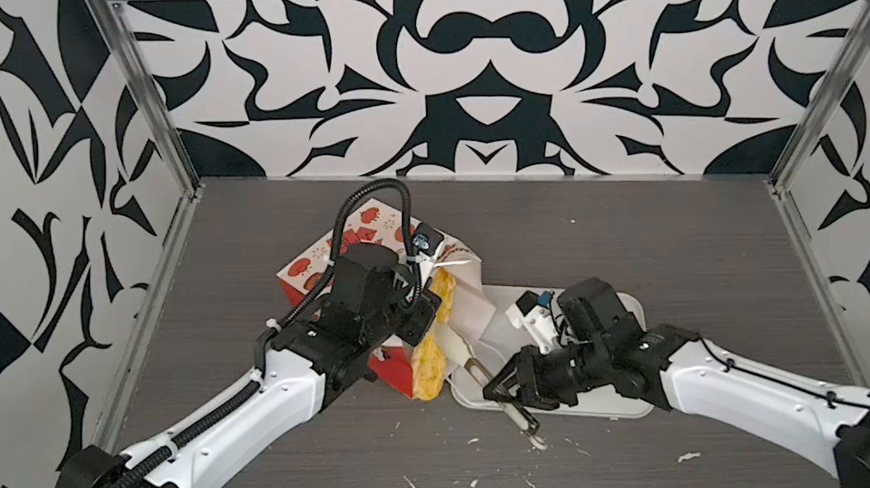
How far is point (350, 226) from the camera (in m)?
1.02
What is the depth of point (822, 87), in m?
1.11
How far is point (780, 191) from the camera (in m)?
1.26
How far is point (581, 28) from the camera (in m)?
1.04
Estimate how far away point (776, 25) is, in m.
1.02
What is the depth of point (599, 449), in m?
0.90
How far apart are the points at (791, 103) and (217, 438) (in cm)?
112.3
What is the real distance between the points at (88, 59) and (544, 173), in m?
0.82
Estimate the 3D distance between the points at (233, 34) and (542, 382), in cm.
75.3
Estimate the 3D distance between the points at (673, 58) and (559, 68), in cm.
19.5
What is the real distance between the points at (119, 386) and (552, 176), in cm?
85.5
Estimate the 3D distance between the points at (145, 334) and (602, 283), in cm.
79.0
